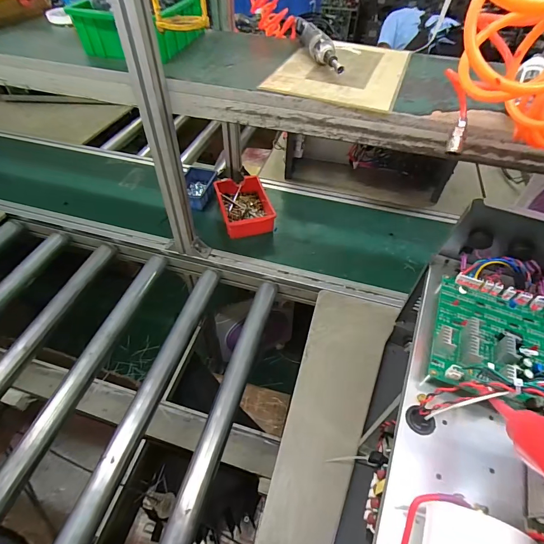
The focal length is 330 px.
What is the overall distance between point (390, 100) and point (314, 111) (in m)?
0.119

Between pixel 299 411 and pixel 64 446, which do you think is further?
pixel 64 446

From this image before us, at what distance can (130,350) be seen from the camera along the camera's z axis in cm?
138.6

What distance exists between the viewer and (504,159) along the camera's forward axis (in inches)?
19.90

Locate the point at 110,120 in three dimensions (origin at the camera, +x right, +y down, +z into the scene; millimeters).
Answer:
(-636, -599, 1312)

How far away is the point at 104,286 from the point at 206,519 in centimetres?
86.0

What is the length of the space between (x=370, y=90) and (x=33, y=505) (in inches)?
44.30

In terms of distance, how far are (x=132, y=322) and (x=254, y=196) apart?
784 mm

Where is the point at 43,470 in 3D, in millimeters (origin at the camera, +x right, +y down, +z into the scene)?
(-709, 615, 1033)

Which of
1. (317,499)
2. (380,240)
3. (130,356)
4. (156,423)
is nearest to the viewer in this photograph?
(317,499)

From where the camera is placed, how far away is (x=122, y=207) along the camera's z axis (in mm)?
1007

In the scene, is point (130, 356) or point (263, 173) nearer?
point (263, 173)

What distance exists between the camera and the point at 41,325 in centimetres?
71.1

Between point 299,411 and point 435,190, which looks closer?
point 299,411

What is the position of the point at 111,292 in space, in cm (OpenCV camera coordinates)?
(-62.6, 8.0, 130.0)

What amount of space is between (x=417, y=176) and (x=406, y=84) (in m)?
0.514

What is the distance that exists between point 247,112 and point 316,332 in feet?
1.466

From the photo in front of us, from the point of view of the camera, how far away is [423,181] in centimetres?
103.0

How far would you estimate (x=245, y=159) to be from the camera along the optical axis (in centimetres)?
135.2

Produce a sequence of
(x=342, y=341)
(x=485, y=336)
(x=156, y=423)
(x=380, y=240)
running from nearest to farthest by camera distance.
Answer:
(x=485, y=336)
(x=342, y=341)
(x=156, y=423)
(x=380, y=240)

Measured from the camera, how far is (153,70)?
536 mm

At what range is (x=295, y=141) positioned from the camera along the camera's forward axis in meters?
1.010

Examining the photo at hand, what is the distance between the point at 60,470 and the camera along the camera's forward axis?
3.468 ft
